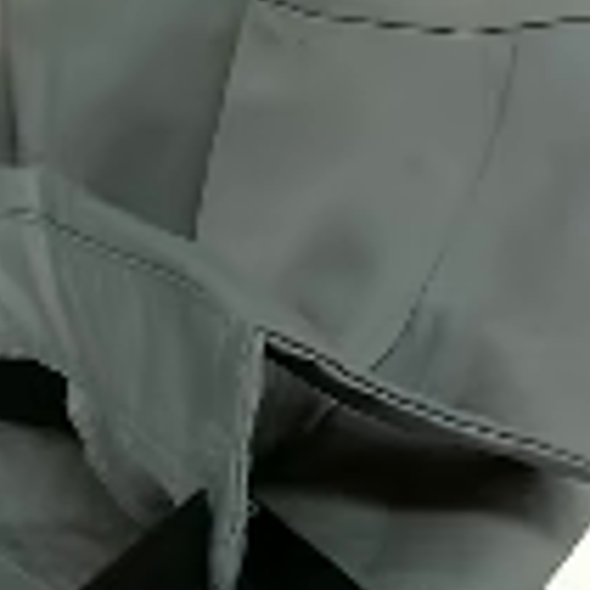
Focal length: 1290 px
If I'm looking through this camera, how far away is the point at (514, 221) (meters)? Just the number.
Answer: 0.383
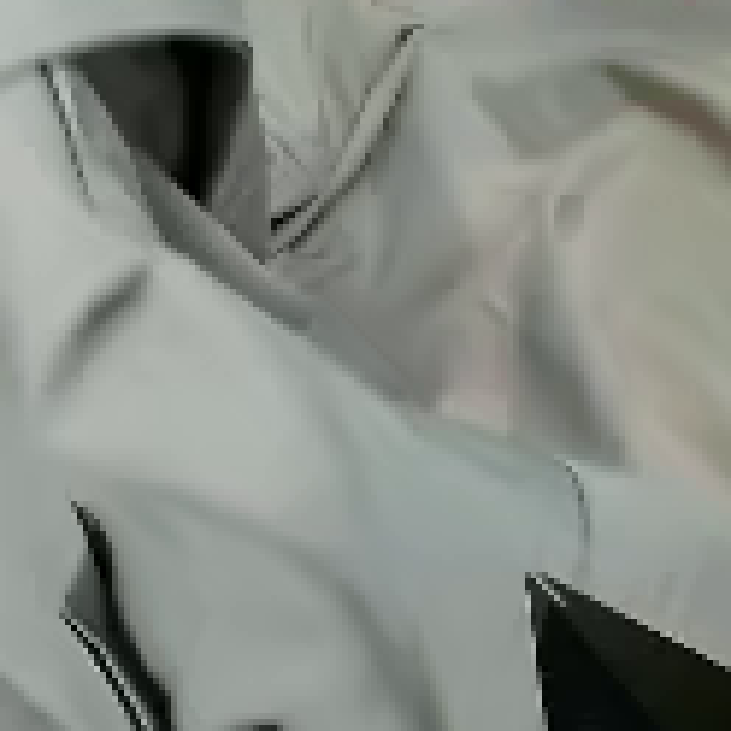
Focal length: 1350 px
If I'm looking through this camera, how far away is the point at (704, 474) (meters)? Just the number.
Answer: 0.451
